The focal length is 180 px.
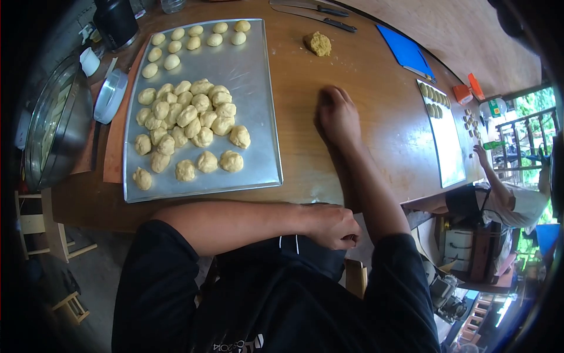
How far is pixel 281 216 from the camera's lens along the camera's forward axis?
0.290m

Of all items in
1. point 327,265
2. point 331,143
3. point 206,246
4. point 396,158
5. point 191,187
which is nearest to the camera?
point 206,246

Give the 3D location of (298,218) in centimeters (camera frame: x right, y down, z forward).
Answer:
(1.3, 6.9, 29.7)

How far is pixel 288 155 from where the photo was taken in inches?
14.49

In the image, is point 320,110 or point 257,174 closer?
point 257,174

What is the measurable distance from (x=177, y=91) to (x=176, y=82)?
0.047 m

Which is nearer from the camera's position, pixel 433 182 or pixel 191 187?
pixel 191 187

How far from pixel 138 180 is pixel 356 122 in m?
0.437

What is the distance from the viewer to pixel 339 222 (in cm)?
30.3

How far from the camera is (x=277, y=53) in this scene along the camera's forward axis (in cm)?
38.2

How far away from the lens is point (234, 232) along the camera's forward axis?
0.833 ft

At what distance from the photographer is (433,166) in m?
0.504

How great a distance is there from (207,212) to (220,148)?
0.117 metres

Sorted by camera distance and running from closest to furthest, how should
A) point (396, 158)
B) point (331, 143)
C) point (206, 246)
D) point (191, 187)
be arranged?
point (206, 246)
point (191, 187)
point (331, 143)
point (396, 158)

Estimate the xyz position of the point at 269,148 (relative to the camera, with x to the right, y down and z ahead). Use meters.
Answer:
(-0.038, -0.052, 0.329)

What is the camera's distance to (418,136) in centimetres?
49.9

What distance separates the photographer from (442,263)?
1.487 metres

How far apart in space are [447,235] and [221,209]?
237.8 cm

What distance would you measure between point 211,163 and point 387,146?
0.440m

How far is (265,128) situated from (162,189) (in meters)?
0.227

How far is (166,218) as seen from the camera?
227 mm

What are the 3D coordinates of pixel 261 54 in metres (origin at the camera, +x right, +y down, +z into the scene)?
(-0.066, -0.283, 0.344)

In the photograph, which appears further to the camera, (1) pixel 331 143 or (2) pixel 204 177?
(1) pixel 331 143
